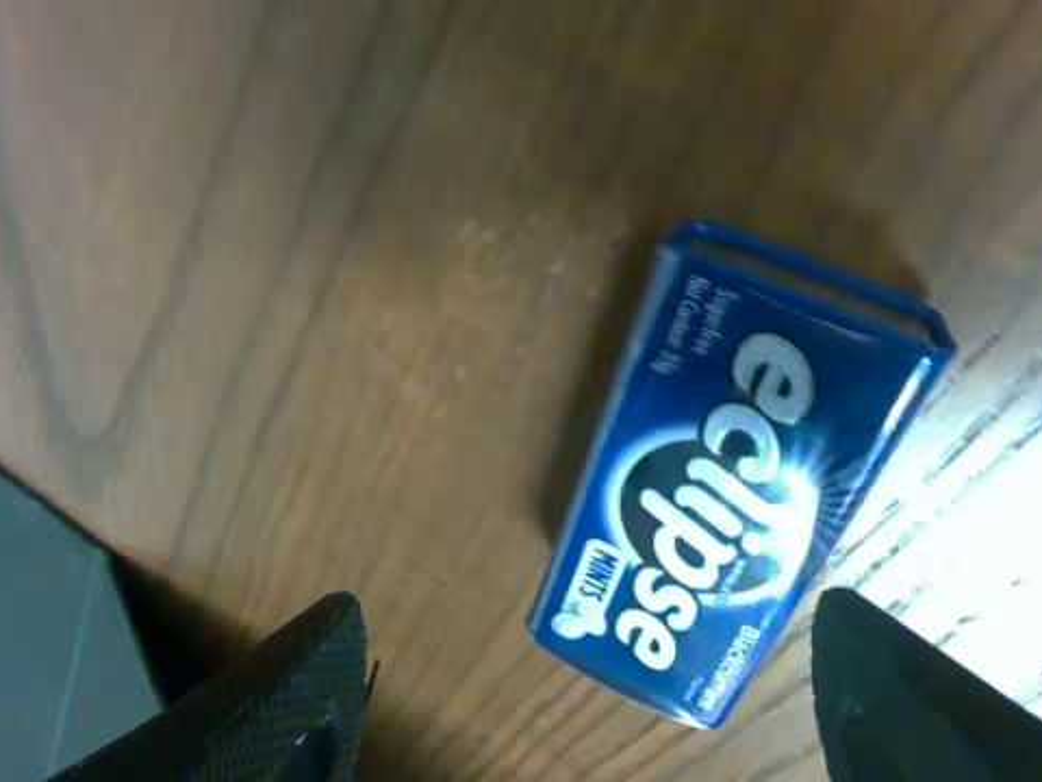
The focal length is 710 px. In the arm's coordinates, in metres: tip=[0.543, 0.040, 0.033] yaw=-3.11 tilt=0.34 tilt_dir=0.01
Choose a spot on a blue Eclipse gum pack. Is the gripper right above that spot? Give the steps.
Blue Eclipse gum pack: pixel (786, 359)
Where the gripper would land: (619, 562)
Offset right in the picture ~ 0.021 m
Offset up in the picture ~ 0.037 m
Picture right, in the arm's axes = (cos(yaw), sin(yaw)) = (cos(-3.11), sin(-3.11)) = (-1.000, -0.032)
Picture up, in the arm's axes = (-sin(yaw), cos(yaw)) = (0.032, -1.000)
Move = offset right * picture right + offset up * picture up = 0.021 * (-1.000, -0.032) + 0.037 * (0.032, -1.000) = (-0.020, -0.038) m
New position = tip + move = (0.543, 0.040) + (-0.020, -0.038) = (0.523, 0.002) m
Length of the move = sqrt((-0.020)**2 + (-0.038)**2) = 0.043 m
Lined up (within 0.02 m)? 0.043 >= 0.02, so no
